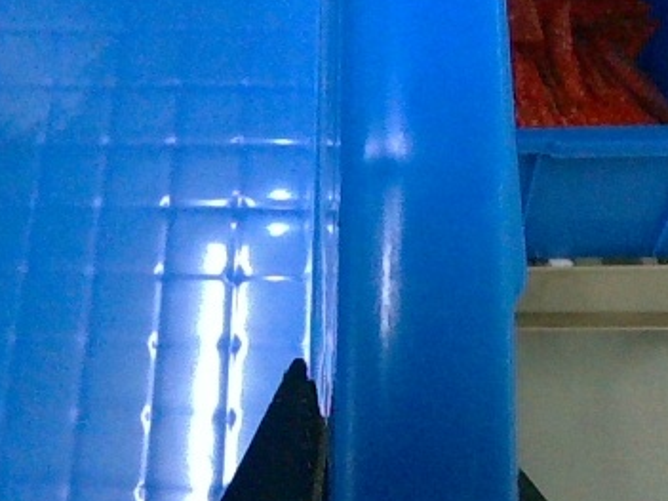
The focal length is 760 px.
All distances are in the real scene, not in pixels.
[INFO] Euclidean the spot at pixel (x=132, y=183)–the spot at pixel (x=465, y=33): 18.0 centimeters
[INFO] d(the spot at pixel (x=77, y=351), the spot at pixel (x=267, y=233)): 6.7 centimeters
[INFO] depth to the spot at pixel (x=18, y=307): 23.0 centimeters
